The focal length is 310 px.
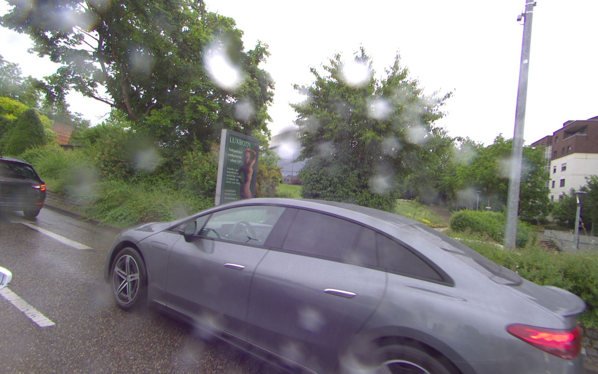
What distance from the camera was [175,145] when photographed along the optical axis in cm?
1086

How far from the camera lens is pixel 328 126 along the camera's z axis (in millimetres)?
6979

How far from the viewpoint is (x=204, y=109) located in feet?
32.4

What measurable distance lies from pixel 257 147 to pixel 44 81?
38.0 ft

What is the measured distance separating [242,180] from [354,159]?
331cm

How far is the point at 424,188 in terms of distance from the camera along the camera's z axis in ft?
246

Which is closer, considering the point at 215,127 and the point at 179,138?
the point at 215,127

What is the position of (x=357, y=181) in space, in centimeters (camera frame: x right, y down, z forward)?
(138, -31, 741)

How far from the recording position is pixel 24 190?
286 inches

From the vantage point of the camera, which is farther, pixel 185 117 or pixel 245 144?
pixel 185 117

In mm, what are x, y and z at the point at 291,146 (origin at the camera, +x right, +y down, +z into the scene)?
(-1692, -9566, 62408)

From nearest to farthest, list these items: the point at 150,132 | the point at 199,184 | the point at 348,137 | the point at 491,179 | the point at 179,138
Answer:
1. the point at 348,137
2. the point at 199,184
3. the point at 150,132
4. the point at 179,138
5. the point at 491,179

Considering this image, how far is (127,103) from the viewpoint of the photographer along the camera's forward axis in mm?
11568

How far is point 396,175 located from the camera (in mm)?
8013

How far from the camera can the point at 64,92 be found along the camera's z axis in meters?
14.0

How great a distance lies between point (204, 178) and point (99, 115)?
27.3 feet

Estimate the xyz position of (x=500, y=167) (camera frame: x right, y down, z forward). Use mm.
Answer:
(23539, -3145, 36067)

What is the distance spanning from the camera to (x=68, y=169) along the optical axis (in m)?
16.3

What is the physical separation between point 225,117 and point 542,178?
42.1 metres

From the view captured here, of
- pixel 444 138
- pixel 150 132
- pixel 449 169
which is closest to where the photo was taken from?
pixel 444 138

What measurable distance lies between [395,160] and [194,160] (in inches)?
254

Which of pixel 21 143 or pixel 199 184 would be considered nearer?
pixel 199 184

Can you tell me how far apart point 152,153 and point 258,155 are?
13.6 ft
